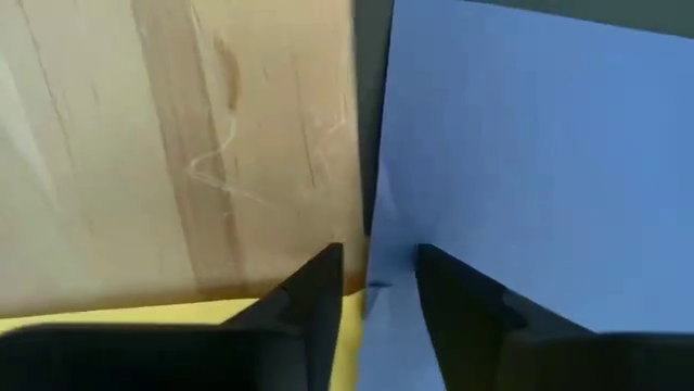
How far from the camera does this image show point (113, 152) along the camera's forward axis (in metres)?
0.089

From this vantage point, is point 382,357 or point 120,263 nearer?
point 120,263

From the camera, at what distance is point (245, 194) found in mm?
99

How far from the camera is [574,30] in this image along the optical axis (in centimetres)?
10.0

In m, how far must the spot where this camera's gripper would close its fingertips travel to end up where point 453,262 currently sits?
0.027

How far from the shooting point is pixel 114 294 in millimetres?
100

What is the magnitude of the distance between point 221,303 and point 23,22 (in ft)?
0.274

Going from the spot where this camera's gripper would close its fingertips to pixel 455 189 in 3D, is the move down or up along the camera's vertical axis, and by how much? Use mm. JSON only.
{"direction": "up", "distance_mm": 22}

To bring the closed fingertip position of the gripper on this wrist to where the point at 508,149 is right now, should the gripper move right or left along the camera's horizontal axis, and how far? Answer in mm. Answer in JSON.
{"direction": "right", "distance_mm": 38}

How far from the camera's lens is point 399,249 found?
11.1 cm

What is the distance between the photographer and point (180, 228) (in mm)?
98

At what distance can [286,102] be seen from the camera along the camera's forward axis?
94 millimetres

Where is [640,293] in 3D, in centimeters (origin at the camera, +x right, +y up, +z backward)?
(10.8, -3.5, -12.9)

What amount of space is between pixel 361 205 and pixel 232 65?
52 mm

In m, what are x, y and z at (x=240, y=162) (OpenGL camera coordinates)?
(-0.030, 0.010, -0.096)

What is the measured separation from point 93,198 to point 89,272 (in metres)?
0.022

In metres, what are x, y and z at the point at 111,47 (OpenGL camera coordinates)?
(-0.057, 0.036, -0.082)

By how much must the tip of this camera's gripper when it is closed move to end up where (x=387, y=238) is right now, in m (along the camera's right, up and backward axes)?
(0.002, 0.007, 0.000)

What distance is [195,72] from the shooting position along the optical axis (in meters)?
0.088

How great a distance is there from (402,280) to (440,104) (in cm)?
5.6

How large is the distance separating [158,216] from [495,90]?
10.1 cm

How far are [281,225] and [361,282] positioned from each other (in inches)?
1.28

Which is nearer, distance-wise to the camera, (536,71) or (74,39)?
(74,39)

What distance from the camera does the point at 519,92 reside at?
102 millimetres

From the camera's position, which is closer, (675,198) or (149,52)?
(149,52)
